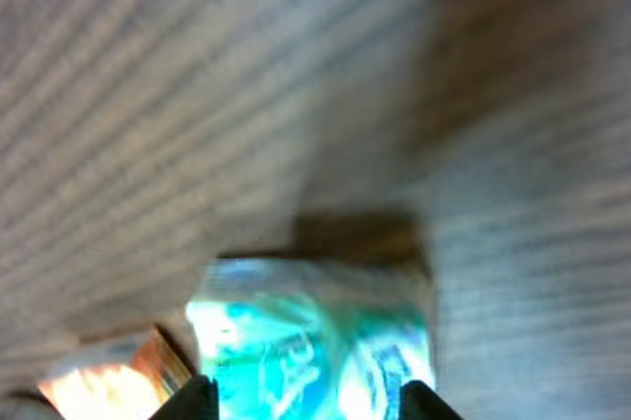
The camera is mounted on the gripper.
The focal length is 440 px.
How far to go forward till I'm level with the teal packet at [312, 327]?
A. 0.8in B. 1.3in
B
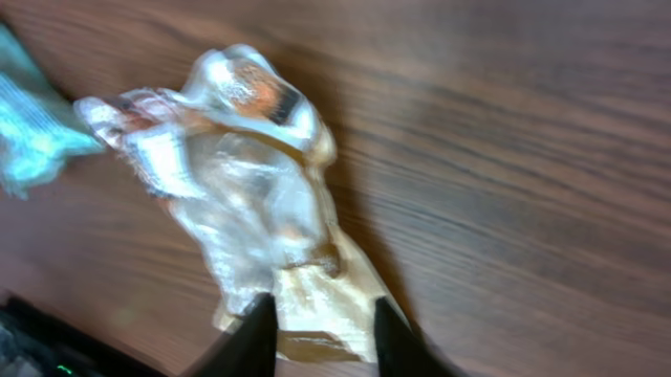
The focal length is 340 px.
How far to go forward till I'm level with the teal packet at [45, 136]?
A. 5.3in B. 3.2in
A
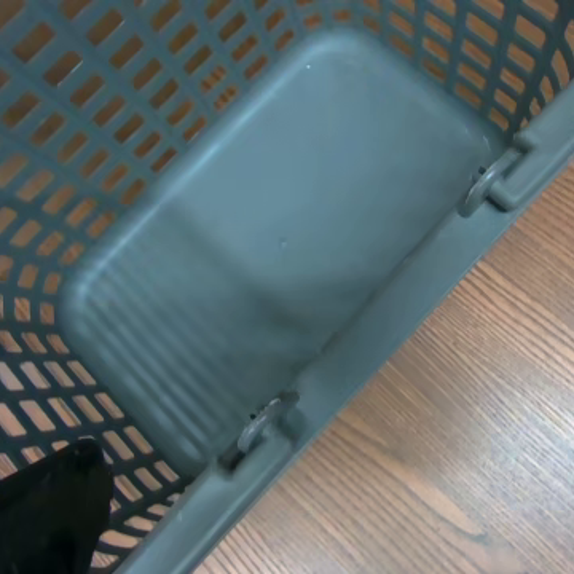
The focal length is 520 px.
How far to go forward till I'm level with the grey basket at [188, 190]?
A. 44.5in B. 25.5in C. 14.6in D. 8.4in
C
